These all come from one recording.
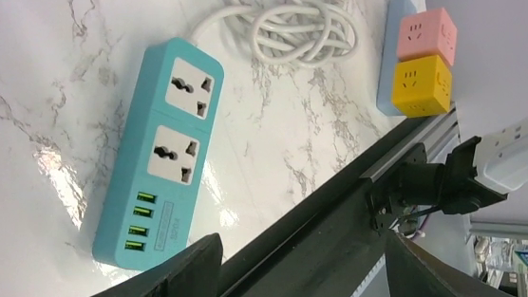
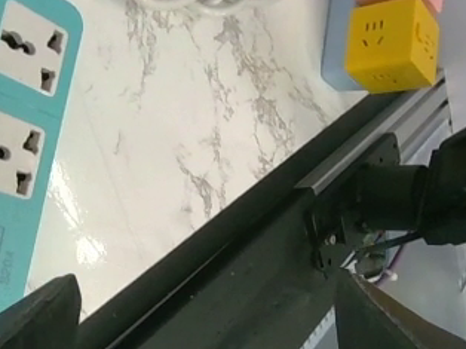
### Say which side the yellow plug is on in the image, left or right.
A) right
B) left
A

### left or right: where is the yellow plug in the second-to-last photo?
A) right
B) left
A

